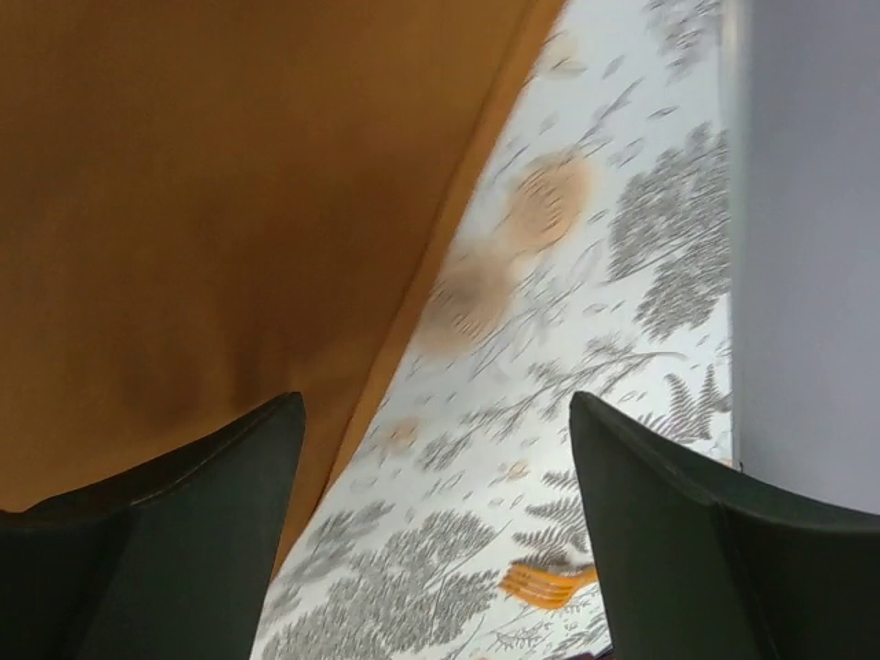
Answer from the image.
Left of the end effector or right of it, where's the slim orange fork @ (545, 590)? right
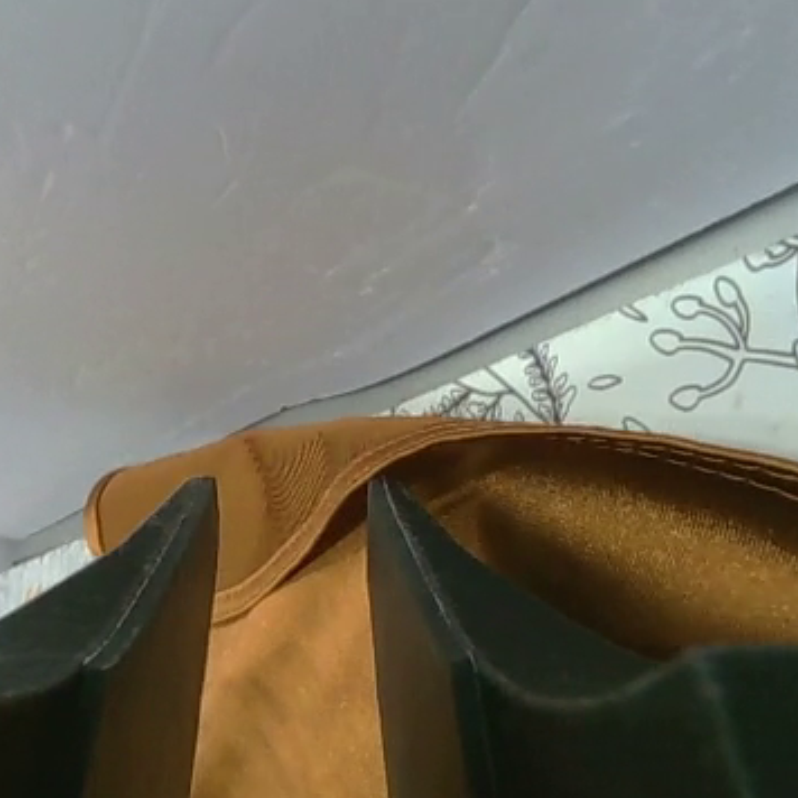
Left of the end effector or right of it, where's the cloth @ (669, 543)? right
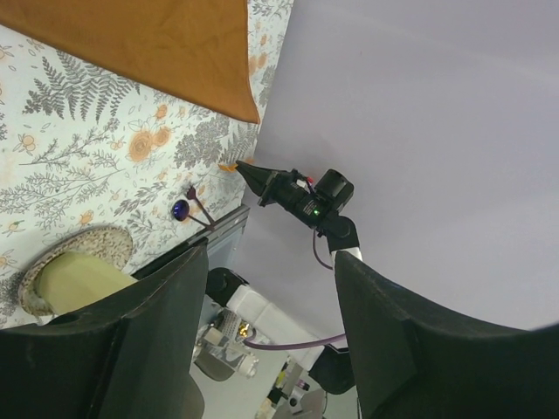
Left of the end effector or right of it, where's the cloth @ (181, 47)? left
